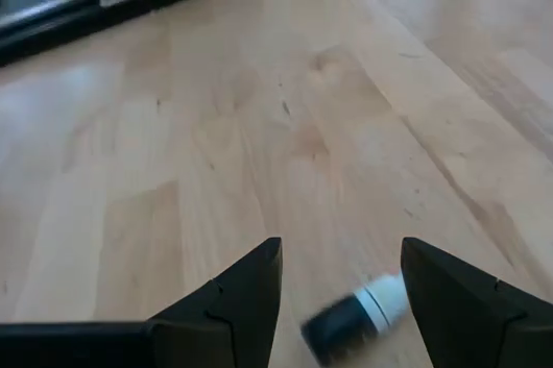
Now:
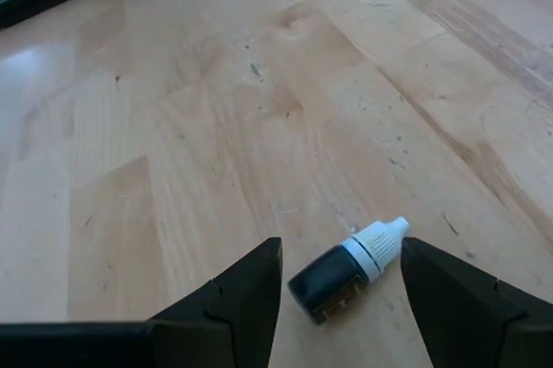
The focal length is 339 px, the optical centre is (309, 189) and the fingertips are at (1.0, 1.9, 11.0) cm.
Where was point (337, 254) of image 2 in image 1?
[349, 303]
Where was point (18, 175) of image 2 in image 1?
[61, 187]
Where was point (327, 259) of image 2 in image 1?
[339, 307]
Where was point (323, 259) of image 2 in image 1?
[336, 306]
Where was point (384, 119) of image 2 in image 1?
[404, 170]
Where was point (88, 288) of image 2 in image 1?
[114, 300]
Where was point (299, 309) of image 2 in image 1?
[308, 351]
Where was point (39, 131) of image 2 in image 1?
[84, 147]
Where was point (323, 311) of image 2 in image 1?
[330, 353]
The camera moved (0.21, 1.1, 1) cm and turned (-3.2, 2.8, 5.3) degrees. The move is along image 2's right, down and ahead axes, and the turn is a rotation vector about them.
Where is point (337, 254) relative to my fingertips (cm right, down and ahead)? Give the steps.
Same point in image 1: (349, 303)
Lens distortion: small
With the camera's turn undone = (349, 303) rotated by (3.2, -2.8, -5.3) degrees = (341, 278)
Disparity in y = 278 - 254 = 24 px
Pixels from centre = 278 - 189 = 89 px
Depth = (focal length * move down - pixels from centre * move ahead) / disparity = (339 * 1.1 - 89 * 1) / 24 = (372.9 - 89) / 24 = 283.9 / 24 = 11.8 cm
Right of the camera = (x - centre x) * depth / focal length = (337 - 309) * 11.8 / 339 = 1.0 cm
Down from the camera = (y - centre y) * depth / focal length = (254 - 189) * 11.8 / 339 = 2.3 cm
Offset = (right, down, depth) - fingertips = (1.0, 2.3, 11.8) - (1.0, 1.9, 11.0) = (0.0, 0.4, 0.8) cm
Between the fingers? maybe
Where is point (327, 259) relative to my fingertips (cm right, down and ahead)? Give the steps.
Same point in image 1: (339, 307)
Lens distortion: small
With the camera's turn undone = (339, 307) rotated by (3.2, -2.8, -5.3) degrees = (332, 283)
Disparity in y = 283 - 259 = 24 px
Pixels from centre = 283 - 189 = 94 px
Depth = (focal length * move down - pixels from centre * move ahead) / disparity = (339 * 1.1 - 94 * 1) / 24 = (372.9 - 94) / 24 = 278.9 / 24 = 11.6 cm
Right of the camera = (x - centre x) * depth / focal length = (327 - 309) * 11.6 / 339 = 0.6 cm
Down from the camera = (y - centre y) * depth / focal length = (259 - 189) * 11.6 / 339 = 2.4 cm
Offset = (right, down, depth) - fingertips = (0.6, 2.4, 11.6) - (1.0, 1.9, 11.0) = (-0.4, 0.5, 0.6) cm
Between the fingers? yes
